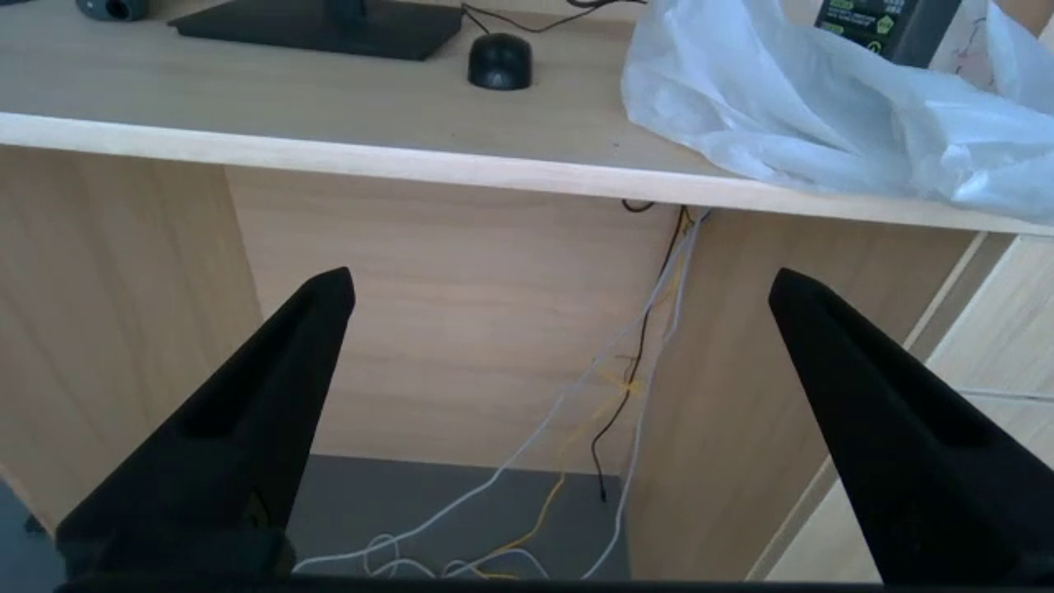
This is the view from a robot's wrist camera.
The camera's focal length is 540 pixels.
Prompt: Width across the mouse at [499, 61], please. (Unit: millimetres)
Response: 49 mm.

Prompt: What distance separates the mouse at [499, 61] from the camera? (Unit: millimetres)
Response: 403 mm.

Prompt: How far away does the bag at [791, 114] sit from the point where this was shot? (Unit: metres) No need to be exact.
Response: 0.29 m.

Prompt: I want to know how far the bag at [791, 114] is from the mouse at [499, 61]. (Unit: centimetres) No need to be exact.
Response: 21 cm.

